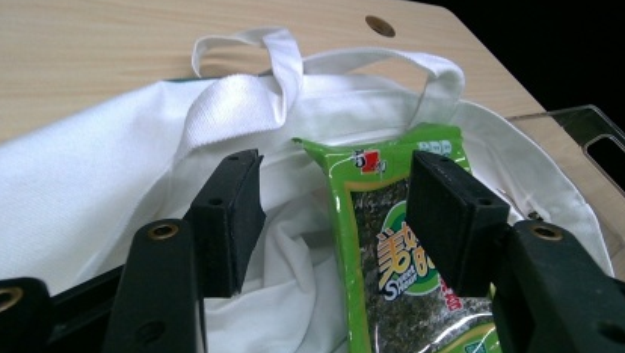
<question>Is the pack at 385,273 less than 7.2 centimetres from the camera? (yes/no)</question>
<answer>No.</answer>
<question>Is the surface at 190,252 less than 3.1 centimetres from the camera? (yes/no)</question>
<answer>No.</answer>
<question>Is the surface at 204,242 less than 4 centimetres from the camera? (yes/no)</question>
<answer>No.</answer>
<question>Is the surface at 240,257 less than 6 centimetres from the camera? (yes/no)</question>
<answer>No.</answer>
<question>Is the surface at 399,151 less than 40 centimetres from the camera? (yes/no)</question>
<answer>Yes.</answer>
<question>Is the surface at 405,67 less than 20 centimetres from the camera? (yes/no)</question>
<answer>No.</answer>
